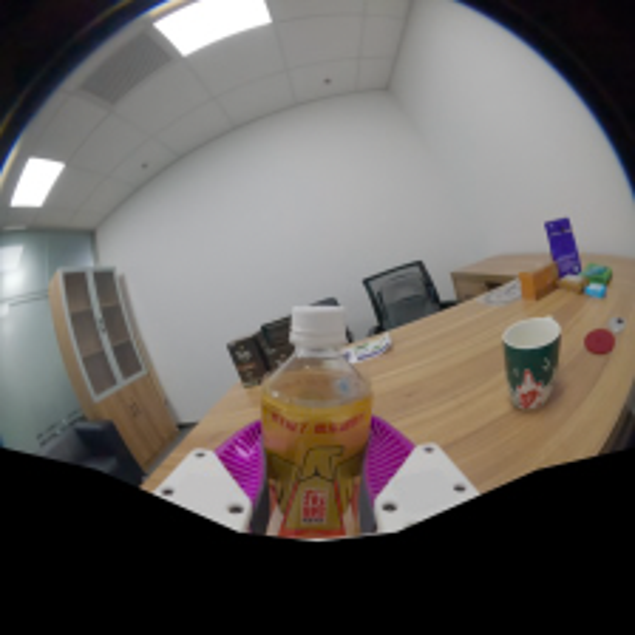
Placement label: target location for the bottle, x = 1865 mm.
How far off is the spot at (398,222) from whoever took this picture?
1.66 m
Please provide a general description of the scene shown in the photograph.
The photograph shows an office with white walls, a panelled ceiling with bright lights, and a wooden desk bearing several items. A gripper with purple ribbed fingers holds a bottle in the foreground. A mesh-backed chair stands beyond the desk, and a tall cabinet stands to the left.
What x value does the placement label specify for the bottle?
1865 mm
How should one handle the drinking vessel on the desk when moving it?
It should be held firmly and kept upright, in case it contains any liquid.
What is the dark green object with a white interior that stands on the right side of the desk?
It is a mug with a red and white design near its base.
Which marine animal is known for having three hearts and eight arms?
The octopus
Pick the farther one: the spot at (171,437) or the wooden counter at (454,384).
the spot at (171,437)
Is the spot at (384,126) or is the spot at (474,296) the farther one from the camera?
the spot at (384,126)
